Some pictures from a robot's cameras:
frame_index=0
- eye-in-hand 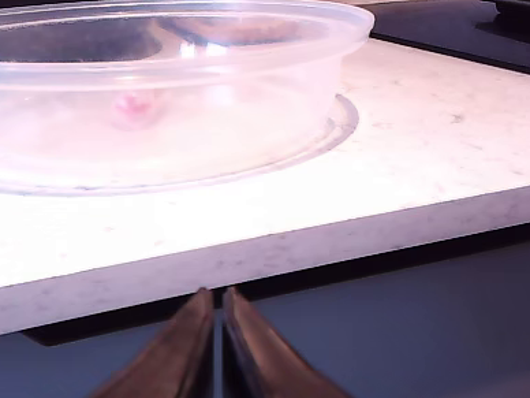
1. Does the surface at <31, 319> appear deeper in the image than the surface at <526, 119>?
no
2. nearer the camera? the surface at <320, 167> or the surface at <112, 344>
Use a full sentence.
The nearer to the camera, of the surface at <320, 167> and the surface at <112, 344>, is the surface at <112, 344>.
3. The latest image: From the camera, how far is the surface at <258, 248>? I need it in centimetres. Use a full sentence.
By my estimate, the surface at <258, 248> is 24.4 cm from the camera.
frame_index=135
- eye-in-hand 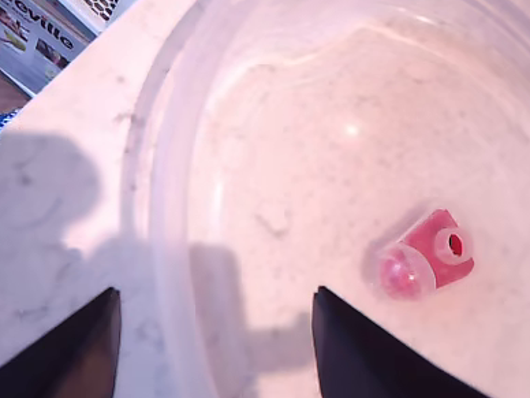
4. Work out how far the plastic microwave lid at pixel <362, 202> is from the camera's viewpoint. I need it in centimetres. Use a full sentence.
The plastic microwave lid at pixel <362, 202> appears at a camera distance of 27.4 cm.
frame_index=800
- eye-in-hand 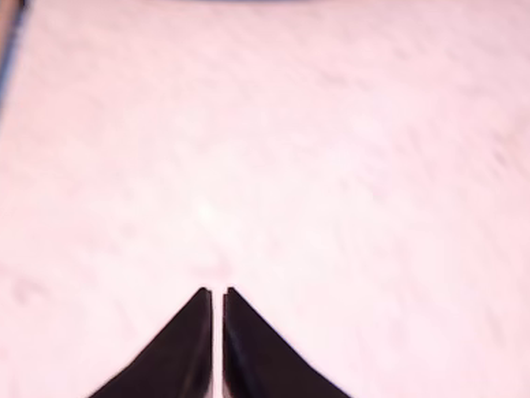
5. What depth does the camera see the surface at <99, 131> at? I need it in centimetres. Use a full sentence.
The distance between the camera and the surface at <99, 131> comes out to 29.6 cm.
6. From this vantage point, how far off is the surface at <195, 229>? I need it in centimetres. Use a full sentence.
By my estimate, the surface at <195, 229> is 25.9 cm from the camera.
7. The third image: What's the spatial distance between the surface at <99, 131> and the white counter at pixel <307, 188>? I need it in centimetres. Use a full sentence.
A string stretched from the surface at <99, 131> to the white counter at pixel <307, 188> would measure 10.4 cm.
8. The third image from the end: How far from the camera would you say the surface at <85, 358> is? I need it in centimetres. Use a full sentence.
By my estimate, the surface at <85, 358> is 23.5 cm from the camera.
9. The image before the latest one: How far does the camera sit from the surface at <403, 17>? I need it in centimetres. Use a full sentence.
The z-distance from the camera to the surface at <403, 17> is 30.8 cm.
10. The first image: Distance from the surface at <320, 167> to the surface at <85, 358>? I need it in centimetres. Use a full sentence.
The Euclidean distance from the surface at <85, 358> to the surface at <320, 167> measures 14.1 cm.
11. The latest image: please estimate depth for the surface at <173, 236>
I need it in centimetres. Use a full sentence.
The distance between the camera and the surface at <173, 236> comes out to 25.5 cm.
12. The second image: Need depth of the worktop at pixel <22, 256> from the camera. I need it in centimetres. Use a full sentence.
From the lens, the worktop at pixel <22, 256> is about 20.4 cm away.
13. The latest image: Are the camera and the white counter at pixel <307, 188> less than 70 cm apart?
yes
